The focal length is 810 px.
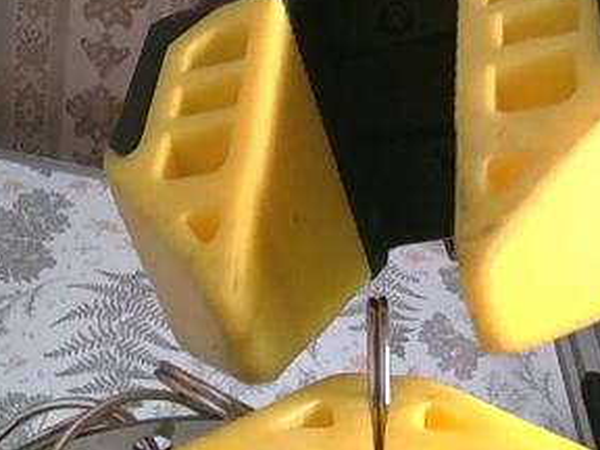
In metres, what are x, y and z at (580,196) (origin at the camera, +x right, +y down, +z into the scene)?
(0.032, -0.003, 0.090)

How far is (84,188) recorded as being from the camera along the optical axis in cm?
78.2

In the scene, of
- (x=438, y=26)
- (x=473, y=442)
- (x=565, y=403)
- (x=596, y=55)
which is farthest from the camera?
(x=565, y=403)

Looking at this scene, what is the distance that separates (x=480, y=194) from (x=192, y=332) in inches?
1.68

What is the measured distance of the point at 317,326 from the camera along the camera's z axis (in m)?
0.123

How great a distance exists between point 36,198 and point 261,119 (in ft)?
2.252

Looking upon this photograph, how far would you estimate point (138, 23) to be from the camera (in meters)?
0.774

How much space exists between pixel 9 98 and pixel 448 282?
47.9 centimetres

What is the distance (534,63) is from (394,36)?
0.055 metres

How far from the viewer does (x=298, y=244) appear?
0.119 m

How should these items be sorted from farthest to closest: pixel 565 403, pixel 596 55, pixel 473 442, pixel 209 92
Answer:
pixel 565 403 → pixel 209 92 → pixel 596 55 → pixel 473 442

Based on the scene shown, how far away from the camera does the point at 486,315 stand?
8.8 cm

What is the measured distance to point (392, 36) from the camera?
0.153 metres

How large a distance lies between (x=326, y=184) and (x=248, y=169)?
0.032 meters

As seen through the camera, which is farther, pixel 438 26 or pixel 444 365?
pixel 444 365

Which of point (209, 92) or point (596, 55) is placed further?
point (209, 92)

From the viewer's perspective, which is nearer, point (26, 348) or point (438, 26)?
point (438, 26)

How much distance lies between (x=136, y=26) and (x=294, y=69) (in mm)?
686

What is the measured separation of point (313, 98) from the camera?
0.139 meters

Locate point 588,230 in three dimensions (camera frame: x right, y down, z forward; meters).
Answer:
(0.033, 0.001, 0.092)

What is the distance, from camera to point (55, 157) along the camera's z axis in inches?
34.71

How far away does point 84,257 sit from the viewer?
71.4 cm

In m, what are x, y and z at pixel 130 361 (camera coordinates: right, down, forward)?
(-0.127, 0.101, 0.641)
